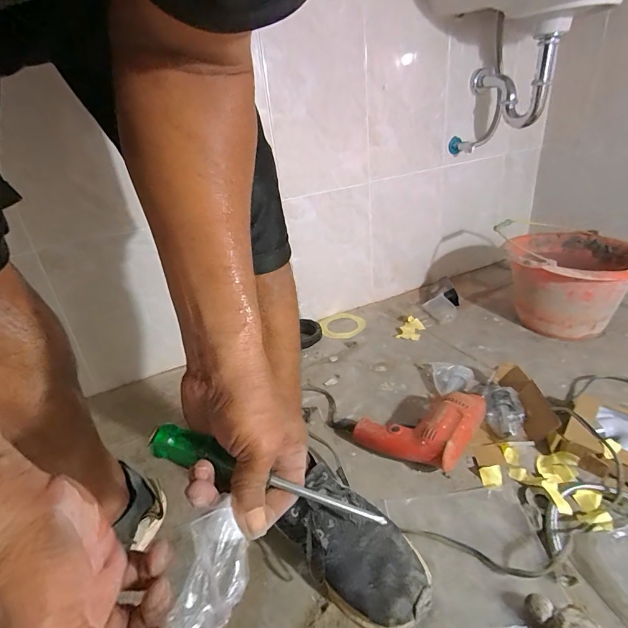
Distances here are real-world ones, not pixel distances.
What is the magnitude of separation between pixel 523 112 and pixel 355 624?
1050 millimetres

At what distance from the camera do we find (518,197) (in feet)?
4.184

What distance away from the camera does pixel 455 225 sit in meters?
1.174

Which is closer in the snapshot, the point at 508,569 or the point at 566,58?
the point at 508,569

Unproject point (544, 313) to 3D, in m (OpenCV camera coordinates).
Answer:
(0.554, -0.004, 0.915)

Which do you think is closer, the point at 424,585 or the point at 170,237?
the point at 170,237

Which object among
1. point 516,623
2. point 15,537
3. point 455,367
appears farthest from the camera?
point 455,367

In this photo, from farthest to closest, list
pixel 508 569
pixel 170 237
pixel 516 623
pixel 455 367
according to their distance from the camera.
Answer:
pixel 455 367 > pixel 508 569 > pixel 516 623 > pixel 170 237

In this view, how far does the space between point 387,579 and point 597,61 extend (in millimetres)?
1232

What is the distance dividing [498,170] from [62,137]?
1186 millimetres

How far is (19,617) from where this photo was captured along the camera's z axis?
0.195 meters

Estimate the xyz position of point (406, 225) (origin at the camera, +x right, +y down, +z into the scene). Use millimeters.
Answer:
(259, -252, 1054)

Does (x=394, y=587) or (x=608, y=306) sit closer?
(x=394, y=587)

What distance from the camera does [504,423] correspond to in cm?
67.1

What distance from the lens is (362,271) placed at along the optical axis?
1082mm

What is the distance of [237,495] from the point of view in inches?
10.82

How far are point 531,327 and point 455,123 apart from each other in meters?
0.583

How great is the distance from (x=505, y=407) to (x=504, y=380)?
2.76 inches

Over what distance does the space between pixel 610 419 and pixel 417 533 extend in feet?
1.266

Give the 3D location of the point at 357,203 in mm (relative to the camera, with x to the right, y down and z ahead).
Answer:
(112, -290, 974)

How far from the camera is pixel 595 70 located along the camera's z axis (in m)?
0.935

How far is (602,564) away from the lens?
483 millimetres

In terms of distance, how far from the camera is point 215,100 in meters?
0.262
